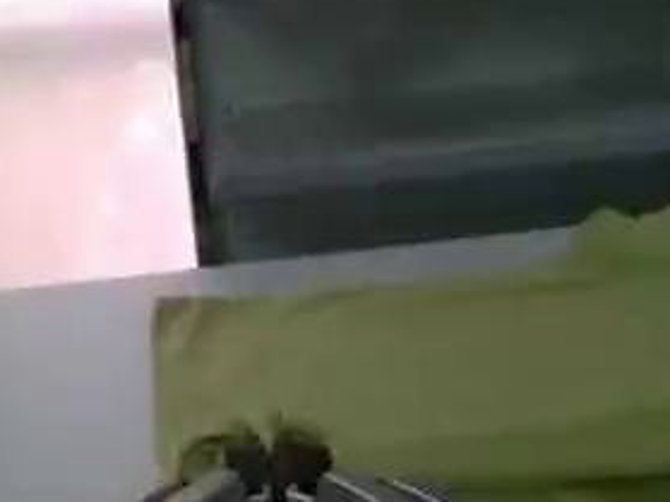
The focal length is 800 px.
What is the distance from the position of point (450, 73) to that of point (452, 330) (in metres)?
1.119

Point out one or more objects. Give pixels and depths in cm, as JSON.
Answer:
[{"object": "T-shirt", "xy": [606, 375], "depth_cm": 39.5}]

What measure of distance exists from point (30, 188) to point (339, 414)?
1.441 meters

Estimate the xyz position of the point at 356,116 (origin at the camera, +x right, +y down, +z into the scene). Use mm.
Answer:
(31, -224, 1342)

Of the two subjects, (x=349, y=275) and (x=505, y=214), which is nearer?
(x=349, y=275)

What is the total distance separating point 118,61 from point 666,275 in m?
1.301

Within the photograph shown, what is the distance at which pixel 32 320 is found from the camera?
0.483m

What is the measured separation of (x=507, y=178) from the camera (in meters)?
1.552

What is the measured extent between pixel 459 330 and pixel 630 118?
0.904 metres

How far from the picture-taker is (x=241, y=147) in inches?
47.61

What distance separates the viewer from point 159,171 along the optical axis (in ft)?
5.436

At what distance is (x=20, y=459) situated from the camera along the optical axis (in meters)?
0.340

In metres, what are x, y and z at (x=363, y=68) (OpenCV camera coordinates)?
(0.046, -0.330, 1.461)

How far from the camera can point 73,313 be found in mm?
493

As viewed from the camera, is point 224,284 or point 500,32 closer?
point 224,284

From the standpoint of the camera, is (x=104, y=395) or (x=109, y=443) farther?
(x=104, y=395)

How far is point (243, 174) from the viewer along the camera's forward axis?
1084mm

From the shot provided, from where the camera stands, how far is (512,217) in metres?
1.583
